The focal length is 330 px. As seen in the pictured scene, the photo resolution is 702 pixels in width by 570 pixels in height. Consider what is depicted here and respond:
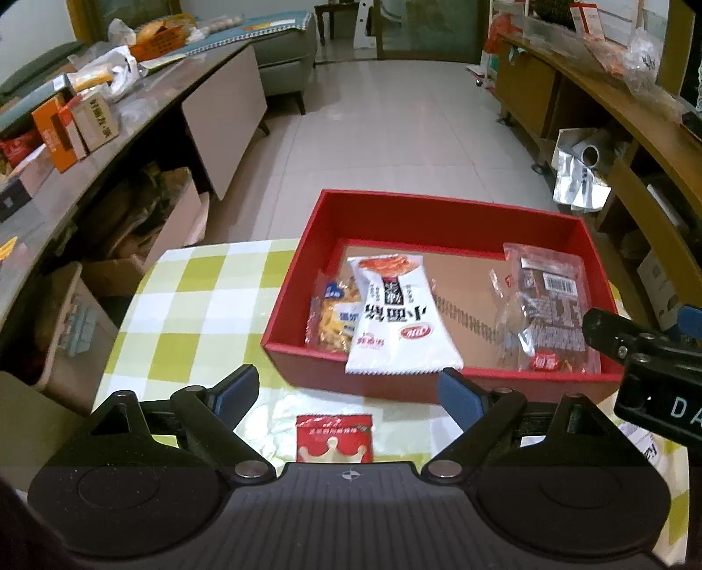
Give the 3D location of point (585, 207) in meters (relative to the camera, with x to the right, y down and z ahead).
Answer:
(0.523, -0.198, 0.574)

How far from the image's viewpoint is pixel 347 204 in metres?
0.332

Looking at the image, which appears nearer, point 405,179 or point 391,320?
point 391,320

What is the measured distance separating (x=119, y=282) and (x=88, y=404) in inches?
9.22

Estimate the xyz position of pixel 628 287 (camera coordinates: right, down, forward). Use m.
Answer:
(0.530, -0.017, 0.457)

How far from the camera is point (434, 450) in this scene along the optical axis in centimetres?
23.1

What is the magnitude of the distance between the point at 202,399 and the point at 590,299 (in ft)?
1.026

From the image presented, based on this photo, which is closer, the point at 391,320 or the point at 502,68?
the point at 391,320

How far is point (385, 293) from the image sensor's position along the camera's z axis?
240mm

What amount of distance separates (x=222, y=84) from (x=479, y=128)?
0.921 m

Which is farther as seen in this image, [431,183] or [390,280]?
[431,183]

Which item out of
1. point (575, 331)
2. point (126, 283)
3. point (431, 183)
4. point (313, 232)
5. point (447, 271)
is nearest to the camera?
point (575, 331)

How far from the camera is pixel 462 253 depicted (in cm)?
34.5

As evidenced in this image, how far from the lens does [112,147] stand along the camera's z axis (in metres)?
0.360

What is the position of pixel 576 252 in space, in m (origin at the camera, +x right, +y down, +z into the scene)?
(0.237, -0.046, 0.283)

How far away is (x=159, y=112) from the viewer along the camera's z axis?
43.1 cm

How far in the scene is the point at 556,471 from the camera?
0.051 meters

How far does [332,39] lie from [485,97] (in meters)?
1.997

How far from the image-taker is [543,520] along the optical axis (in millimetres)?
40

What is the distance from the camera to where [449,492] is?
0.052 meters

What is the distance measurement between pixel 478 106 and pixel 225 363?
1470mm

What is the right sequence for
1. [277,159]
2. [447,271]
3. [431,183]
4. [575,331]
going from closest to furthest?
1. [575,331]
2. [447,271]
3. [431,183]
4. [277,159]
